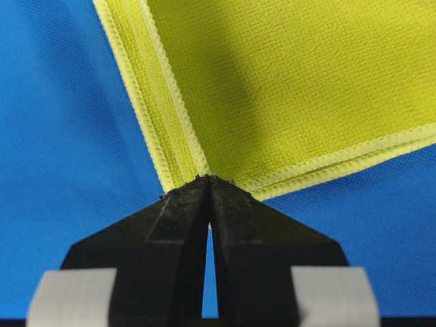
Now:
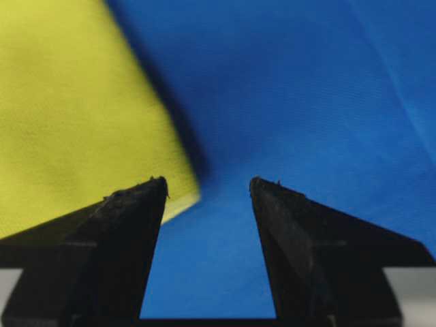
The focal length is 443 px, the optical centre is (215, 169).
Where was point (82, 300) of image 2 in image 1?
on the gripper
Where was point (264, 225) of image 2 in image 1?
on the gripper
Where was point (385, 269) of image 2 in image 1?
on the gripper
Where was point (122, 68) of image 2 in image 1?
out of view
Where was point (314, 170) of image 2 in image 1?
out of view
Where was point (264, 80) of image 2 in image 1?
out of view
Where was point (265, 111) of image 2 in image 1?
out of view
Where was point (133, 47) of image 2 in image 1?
out of view
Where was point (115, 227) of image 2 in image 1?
on the gripper
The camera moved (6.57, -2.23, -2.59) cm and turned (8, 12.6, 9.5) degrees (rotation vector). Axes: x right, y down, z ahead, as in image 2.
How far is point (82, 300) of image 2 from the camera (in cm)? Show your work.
In image 1: it moves with the camera, so can't triangulate
Depth ≈ 8.0 cm
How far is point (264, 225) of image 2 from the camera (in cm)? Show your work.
In image 1: it moves with the camera, so can't triangulate
Depth ≈ 13.3 cm
